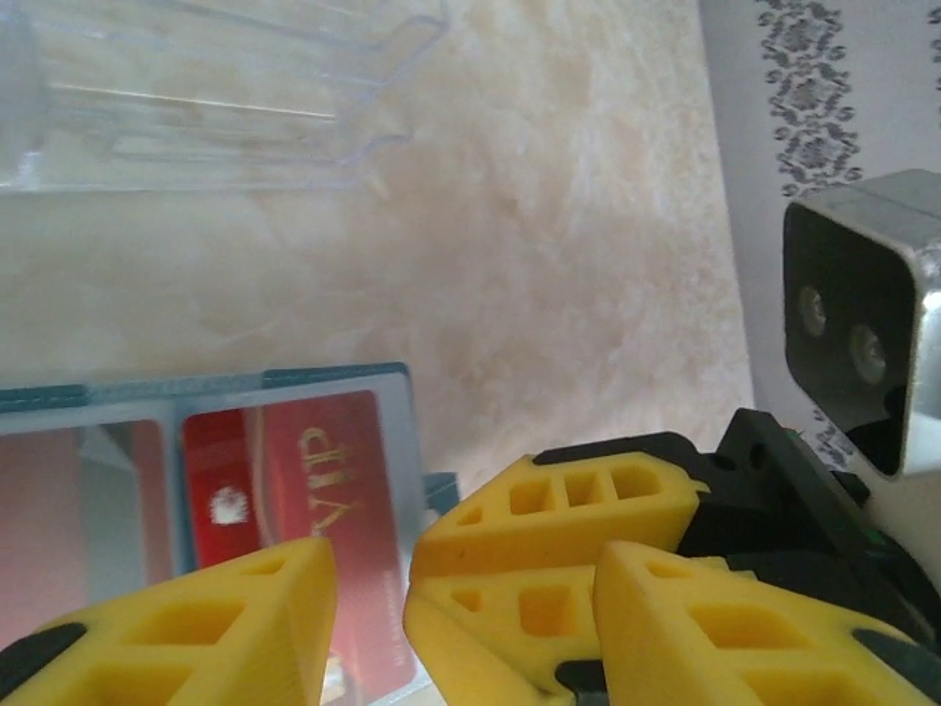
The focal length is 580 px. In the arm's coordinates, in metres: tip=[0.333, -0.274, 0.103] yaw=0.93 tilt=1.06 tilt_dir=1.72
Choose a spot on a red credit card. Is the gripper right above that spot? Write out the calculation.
Red credit card: pixel (325, 459)
Going straight down, the gripper lands at: (224, 538)
Gap right in the image ≈ 0.026 m
Gap up in the image ≈ 0.019 m
Image right, in the arm's axes = (cos(yaw), sin(yaw)) = (cos(0.93), sin(0.93)) = (0.598, 0.802)
Image up, in the arm's axes = (-sin(yaw), cos(yaw)) = (-0.802, 0.598)
Move = gap right × image right + gap up × image up = 0.026 × (0.598, 0.802) + 0.019 × (-0.802, 0.598) = (0.000, 0.032) m
Goal = tip + move = (0.333, -0.274) + (0.000, 0.032) = (0.333, -0.242) m
Distance to move = √(0.000² + 0.032²) = 0.032 m
Lined up (within 0.02 m)? 0.032 ≥ 0.02, so no
